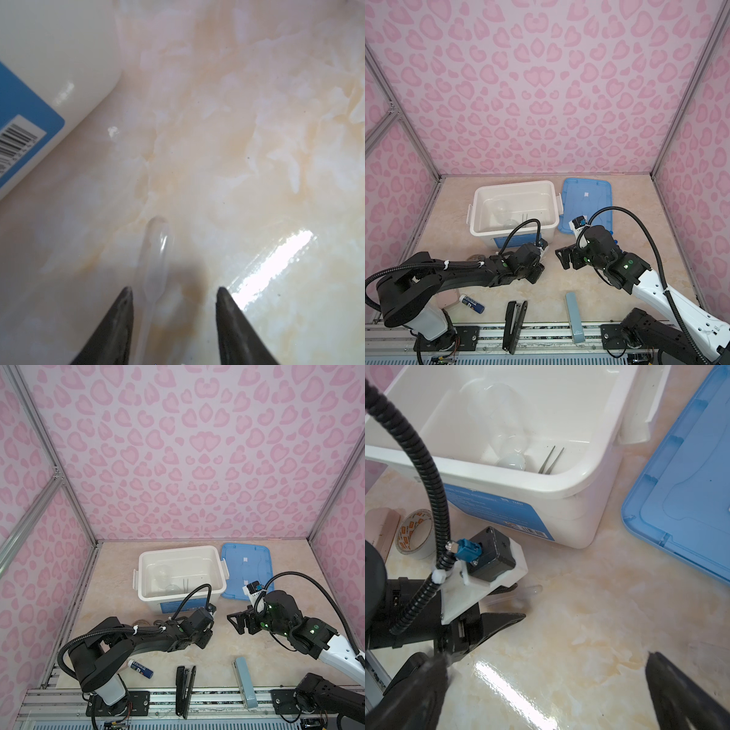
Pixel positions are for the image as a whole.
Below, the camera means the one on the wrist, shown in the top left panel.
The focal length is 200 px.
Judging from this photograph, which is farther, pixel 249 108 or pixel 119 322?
pixel 249 108

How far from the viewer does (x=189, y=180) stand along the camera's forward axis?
0.387 ft

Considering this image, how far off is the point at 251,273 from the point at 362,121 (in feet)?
0.361

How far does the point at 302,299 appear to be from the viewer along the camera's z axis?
0.113 m

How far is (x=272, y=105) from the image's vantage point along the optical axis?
0.420 feet

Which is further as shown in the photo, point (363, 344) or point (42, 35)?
point (363, 344)

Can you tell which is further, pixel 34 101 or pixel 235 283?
pixel 235 283

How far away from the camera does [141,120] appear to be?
12.1 centimetres

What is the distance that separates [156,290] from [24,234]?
77mm

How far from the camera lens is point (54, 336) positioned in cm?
10.2

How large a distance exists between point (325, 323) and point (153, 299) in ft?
0.303

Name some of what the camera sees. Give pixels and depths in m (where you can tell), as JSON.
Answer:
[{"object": "clear dropper", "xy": [156, 249]}, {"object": "table", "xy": [283, 151], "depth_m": 0.124}]

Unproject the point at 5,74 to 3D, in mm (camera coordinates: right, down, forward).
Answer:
(-55, -31, 60)

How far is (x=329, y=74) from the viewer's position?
5.24 inches

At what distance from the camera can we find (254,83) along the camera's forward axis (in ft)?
0.423

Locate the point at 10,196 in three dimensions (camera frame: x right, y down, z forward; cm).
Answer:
(-9.6, 0.7, 11.0)

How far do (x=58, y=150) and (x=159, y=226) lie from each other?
0.234 ft

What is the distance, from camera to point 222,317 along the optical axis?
0.083 metres
